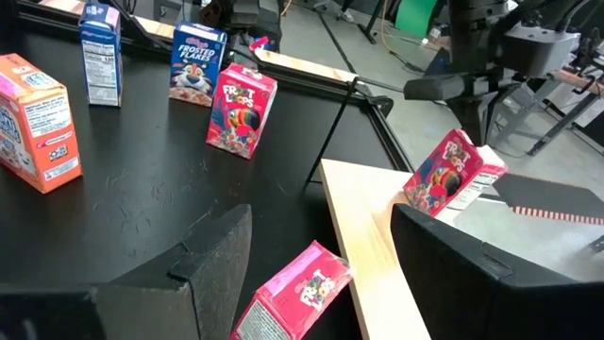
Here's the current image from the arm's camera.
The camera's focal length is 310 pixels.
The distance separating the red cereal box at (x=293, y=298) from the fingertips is 12 cm.
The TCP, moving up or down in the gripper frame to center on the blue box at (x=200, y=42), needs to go 7 cm up.
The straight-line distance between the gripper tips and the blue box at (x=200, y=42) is 45 cm.
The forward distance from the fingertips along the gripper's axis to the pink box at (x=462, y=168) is 26 cm.
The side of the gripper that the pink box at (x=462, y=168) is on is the right.
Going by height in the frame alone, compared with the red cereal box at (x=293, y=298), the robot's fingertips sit higher.
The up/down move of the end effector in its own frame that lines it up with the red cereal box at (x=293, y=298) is 10 cm down.
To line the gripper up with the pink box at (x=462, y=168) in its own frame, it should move 19 cm right and 8 cm down.
